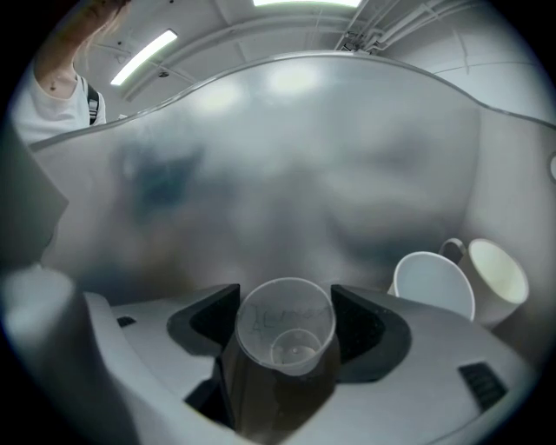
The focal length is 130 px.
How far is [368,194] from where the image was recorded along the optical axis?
0.27 metres
